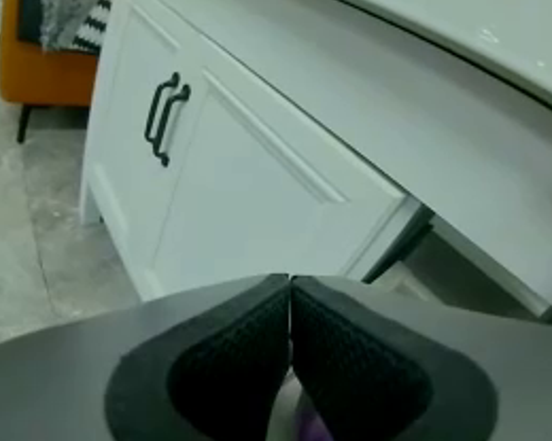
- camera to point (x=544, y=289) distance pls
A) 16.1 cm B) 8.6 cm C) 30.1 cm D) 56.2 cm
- A
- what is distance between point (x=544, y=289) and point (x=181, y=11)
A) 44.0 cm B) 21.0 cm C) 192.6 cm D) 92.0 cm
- A
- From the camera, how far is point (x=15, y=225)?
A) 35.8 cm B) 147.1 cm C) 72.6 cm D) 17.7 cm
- C
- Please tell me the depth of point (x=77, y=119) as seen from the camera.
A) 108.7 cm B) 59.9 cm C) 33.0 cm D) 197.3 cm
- A
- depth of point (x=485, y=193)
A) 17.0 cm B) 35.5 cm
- A
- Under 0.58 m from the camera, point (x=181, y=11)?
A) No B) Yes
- B
